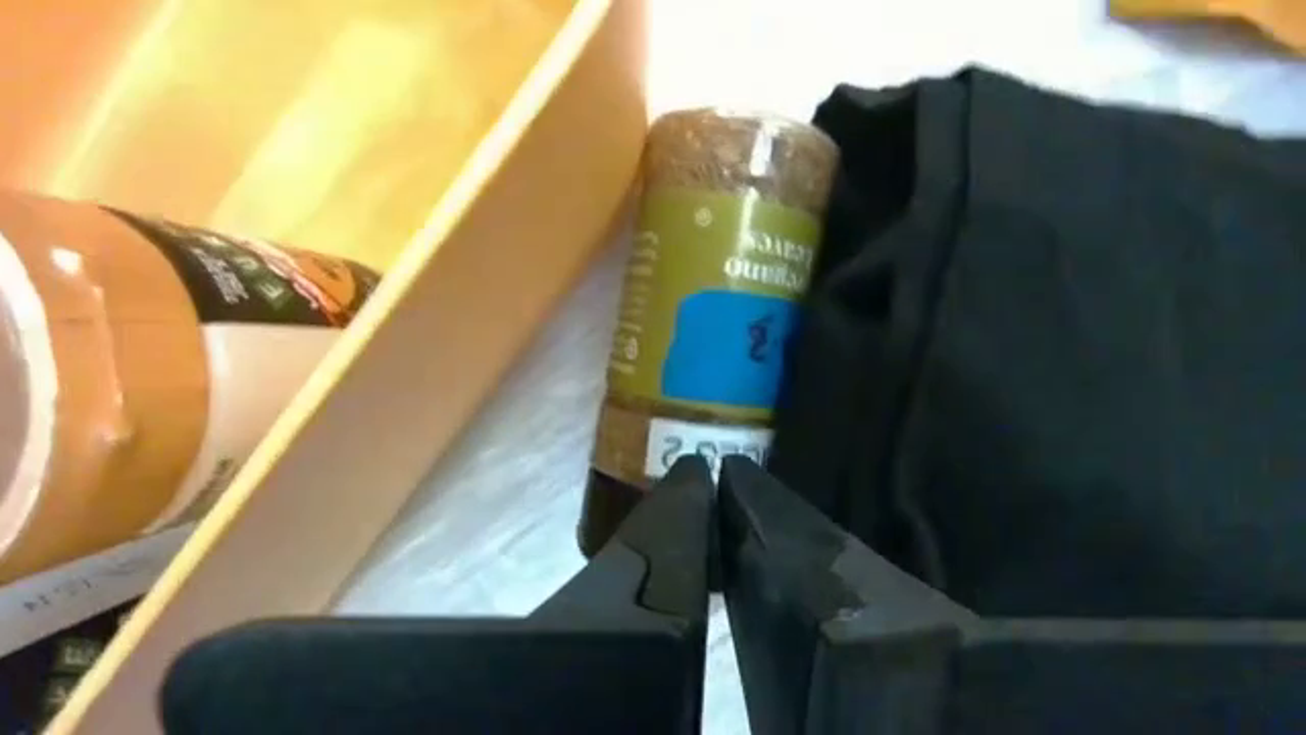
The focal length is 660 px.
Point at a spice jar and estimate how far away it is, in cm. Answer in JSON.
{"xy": [737, 166], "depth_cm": 14.0}
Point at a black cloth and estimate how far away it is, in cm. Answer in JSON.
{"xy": [1041, 415], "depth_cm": 11.7}
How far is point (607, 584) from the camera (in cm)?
6.3
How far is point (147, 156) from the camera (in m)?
0.198
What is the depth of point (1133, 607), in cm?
13.4
